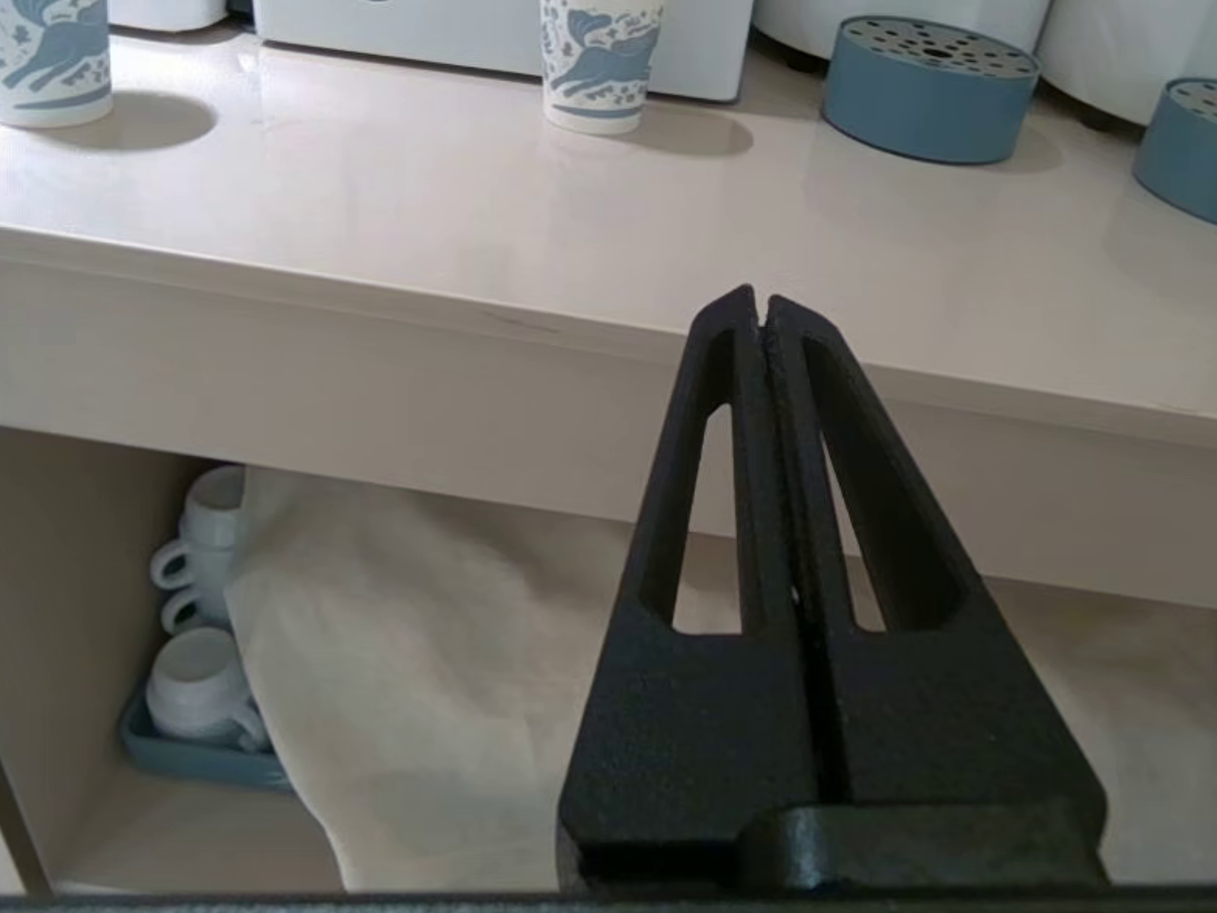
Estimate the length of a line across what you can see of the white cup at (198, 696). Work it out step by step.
Real size ~ 8.1 cm
Opposite edges: (176, 635), (216, 744)
Size in the image = sqrt((216 - 176)**2 + (744 - 635)**2) = 116 px
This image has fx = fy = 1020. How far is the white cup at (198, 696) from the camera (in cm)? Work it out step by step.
Depth = focal length * real size / size in the image = 1020 * 8.1 / 116 = 71.2 cm
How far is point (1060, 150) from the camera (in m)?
0.615
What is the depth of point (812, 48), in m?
0.659
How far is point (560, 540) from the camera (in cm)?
68.7
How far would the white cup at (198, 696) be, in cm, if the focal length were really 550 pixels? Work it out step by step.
Depth = focal length * real size / size in the image = 550 * 8.1 / 116 = 38.4 cm
